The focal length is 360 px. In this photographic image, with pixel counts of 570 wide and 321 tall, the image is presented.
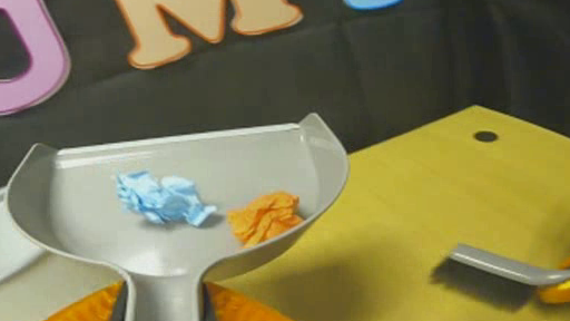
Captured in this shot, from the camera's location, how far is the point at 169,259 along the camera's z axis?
0.154 meters

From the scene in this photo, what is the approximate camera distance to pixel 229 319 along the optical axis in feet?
0.338

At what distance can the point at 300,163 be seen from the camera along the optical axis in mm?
207

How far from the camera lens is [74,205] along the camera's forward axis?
171mm

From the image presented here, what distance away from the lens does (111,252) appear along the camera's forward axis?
0.502 ft

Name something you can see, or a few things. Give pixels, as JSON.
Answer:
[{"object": "desktop", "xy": [419, 240]}, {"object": "broom", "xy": [495, 263]}, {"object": "crumpled orange paper", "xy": [263, 215]}, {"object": "crumpled blue paper", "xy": [161, 197]}]

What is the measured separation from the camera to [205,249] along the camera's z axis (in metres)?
0.160

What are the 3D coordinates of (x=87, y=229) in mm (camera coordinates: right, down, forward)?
(-101, 42, 161)

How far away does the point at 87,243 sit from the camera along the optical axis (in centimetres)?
15.4

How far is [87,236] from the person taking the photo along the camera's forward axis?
0.157 metres
